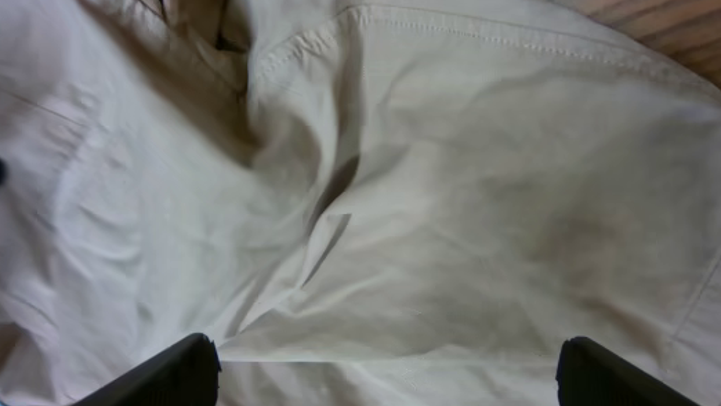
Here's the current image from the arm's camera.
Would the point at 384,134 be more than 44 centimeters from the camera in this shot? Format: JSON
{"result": false}

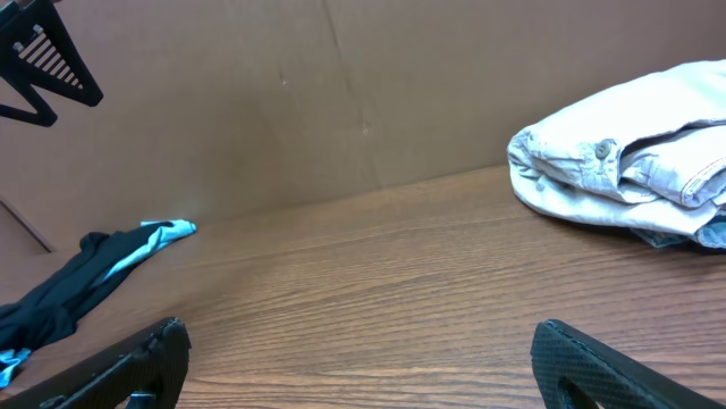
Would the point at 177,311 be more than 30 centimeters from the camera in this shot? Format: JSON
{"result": true}

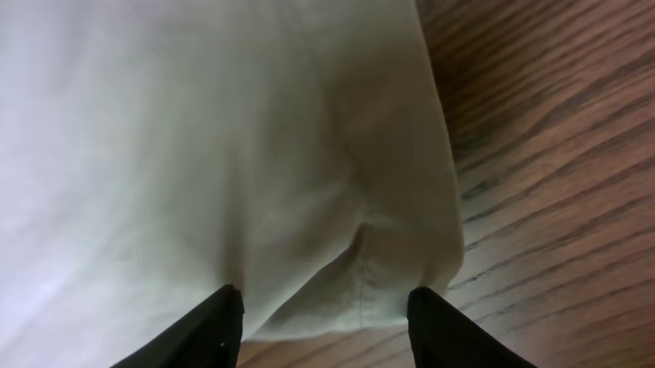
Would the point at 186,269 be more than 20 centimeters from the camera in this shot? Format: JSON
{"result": false}

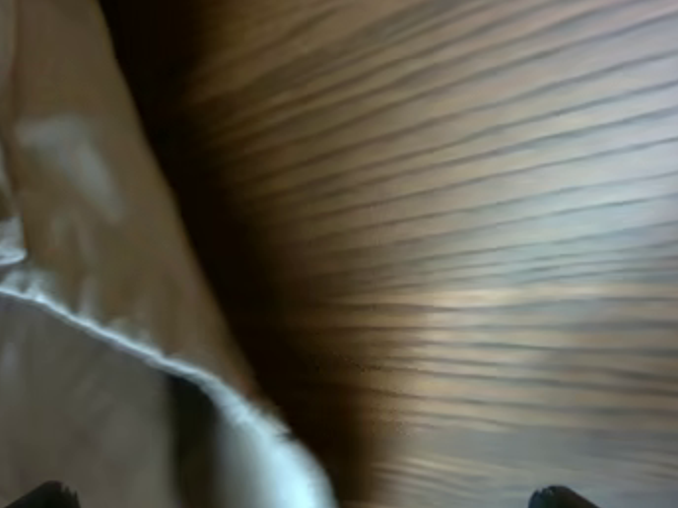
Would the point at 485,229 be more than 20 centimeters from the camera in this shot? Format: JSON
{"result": true}

